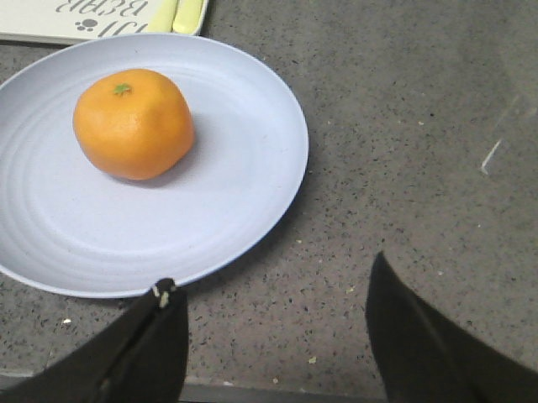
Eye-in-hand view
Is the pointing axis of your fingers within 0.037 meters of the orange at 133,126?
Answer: No
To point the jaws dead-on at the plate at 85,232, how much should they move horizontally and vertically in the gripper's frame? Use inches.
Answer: left 4.7; down 1.9
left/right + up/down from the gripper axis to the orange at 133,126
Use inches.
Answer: left 3.3; up 0.8
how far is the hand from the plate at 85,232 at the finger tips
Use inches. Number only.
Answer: 7.5
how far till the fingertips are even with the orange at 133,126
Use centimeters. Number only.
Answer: 14.6
